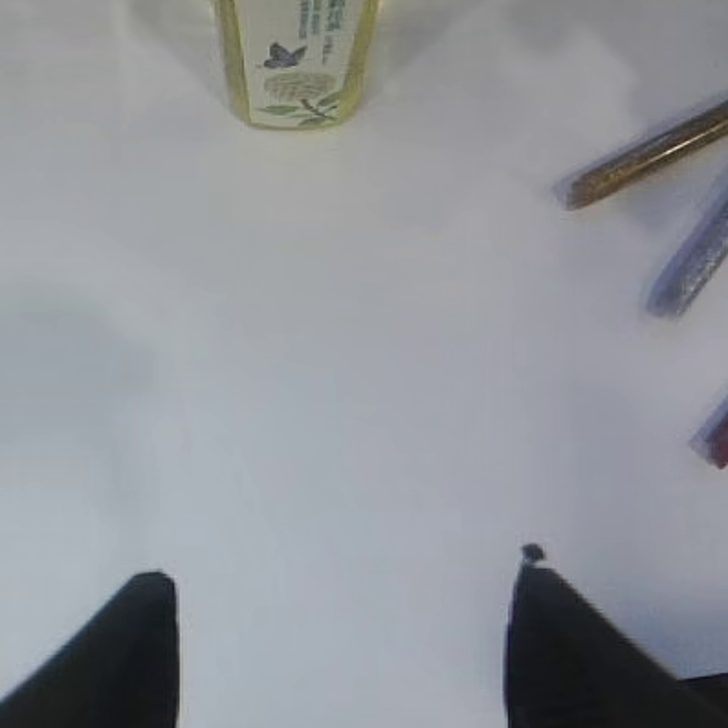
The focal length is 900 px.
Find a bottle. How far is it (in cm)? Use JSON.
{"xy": [294, 41], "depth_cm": 32.6}
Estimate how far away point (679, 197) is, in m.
0.42
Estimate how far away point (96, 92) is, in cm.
40.8
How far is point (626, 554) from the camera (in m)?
0.40
